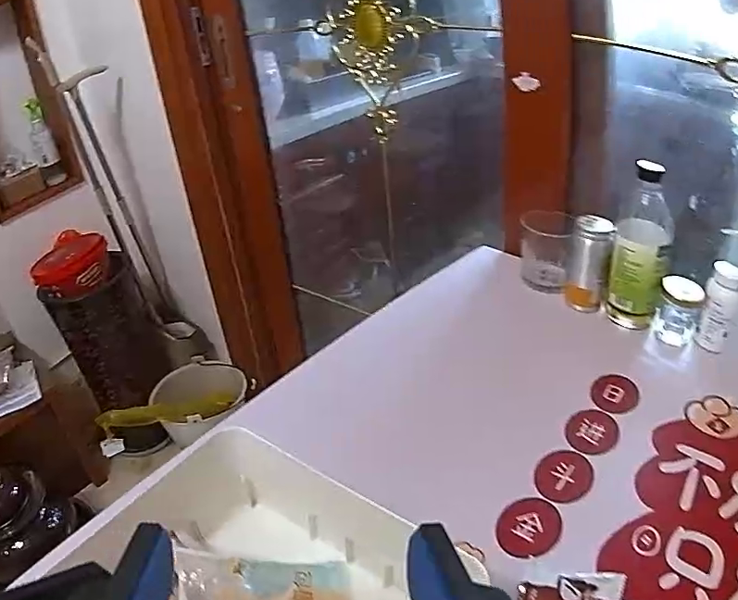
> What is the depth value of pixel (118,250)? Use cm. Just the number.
145.9
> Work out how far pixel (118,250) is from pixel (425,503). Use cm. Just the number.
128.4
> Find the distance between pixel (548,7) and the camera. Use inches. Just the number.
23.8
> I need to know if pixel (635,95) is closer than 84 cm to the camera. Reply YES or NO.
YES
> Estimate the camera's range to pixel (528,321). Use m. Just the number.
0.672
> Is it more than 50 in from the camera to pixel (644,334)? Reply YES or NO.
NO
